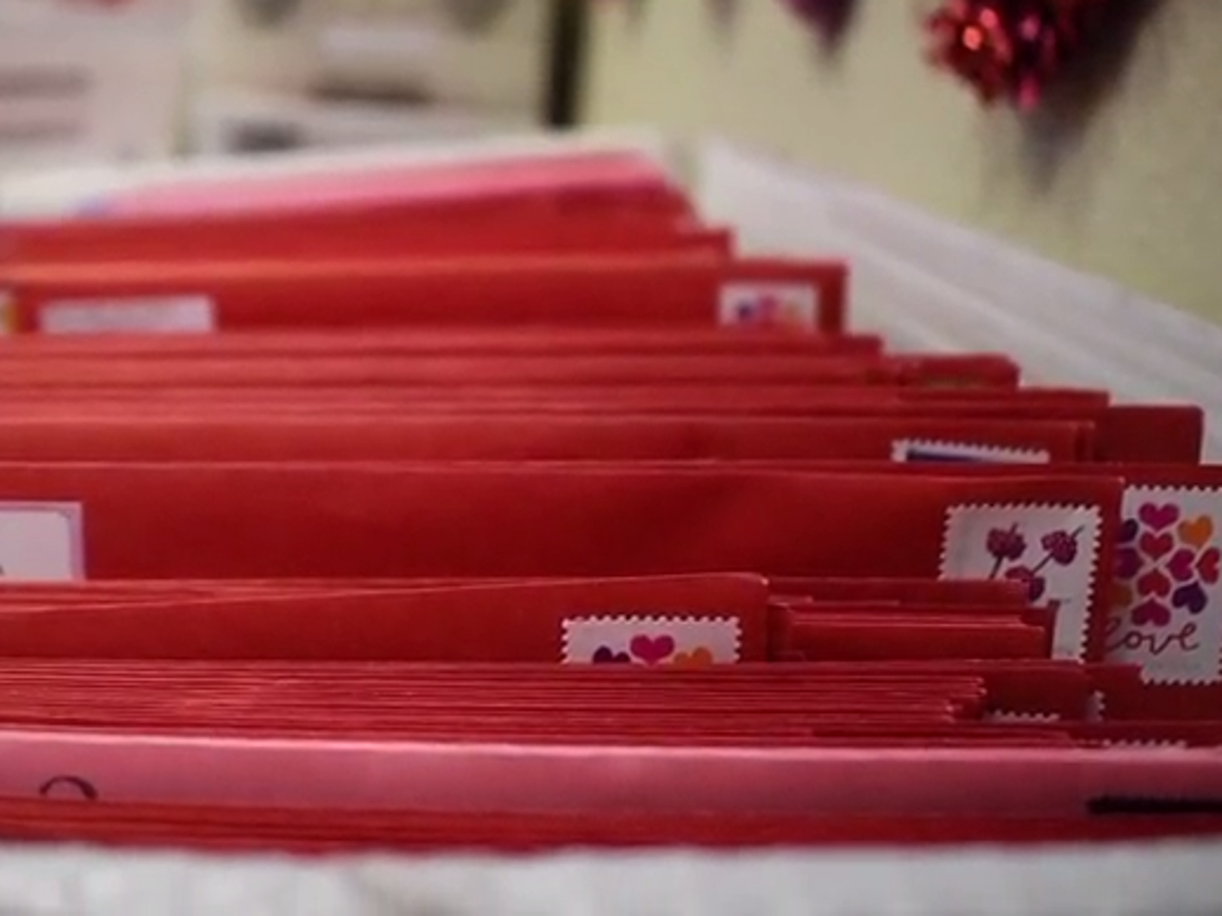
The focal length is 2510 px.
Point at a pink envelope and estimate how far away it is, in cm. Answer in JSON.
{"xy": [399, 187], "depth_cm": 57.0}
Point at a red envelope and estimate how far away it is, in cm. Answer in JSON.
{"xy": [399, 293], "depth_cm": 47.6}
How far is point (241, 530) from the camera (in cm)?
37.9
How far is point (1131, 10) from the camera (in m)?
0.416
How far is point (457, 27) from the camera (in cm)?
77.8
